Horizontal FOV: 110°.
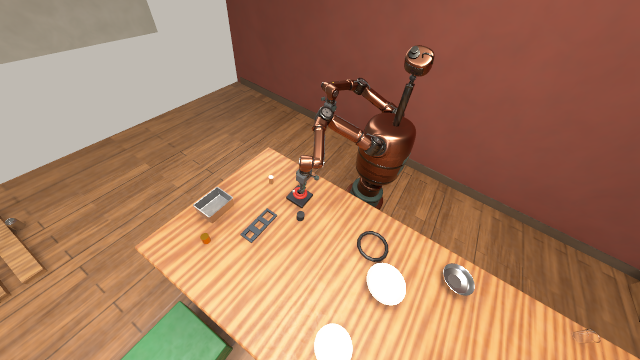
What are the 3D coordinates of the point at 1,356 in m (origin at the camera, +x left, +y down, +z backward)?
(2.128, 1.179, -1.514)

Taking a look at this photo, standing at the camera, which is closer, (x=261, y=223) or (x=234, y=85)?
(x=261, y=223)

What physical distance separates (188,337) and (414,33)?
10.632 feet

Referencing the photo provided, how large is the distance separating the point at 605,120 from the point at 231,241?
3178 mm

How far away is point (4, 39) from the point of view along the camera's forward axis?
11.594 feet

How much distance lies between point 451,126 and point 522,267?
1.72 metres

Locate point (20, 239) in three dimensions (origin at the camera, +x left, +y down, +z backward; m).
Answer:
(2.626, 0.522, -1.988)

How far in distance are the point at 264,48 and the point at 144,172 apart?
2402 mm

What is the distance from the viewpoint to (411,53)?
1215mm

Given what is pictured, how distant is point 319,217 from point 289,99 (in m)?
2.83

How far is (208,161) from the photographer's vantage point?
285.9cm

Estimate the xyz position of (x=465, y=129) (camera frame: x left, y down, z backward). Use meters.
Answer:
(-1.673, -0.581, -2.607)

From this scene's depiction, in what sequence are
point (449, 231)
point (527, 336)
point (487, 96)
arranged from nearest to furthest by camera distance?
point (527, 336) < point (487, 96) < point (449, 231)

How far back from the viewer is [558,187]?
96.46 inches

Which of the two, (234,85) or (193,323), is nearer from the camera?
(193,323)

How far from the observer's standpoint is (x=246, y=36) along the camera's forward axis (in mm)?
3502

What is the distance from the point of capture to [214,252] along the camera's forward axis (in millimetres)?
1274

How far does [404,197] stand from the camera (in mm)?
2895

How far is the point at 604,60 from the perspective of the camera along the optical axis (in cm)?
177.1

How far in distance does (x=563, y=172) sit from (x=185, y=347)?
3682 millimetres

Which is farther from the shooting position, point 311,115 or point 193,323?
point 311,115

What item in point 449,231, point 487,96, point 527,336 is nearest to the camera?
point 527,336

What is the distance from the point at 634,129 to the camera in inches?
74.87
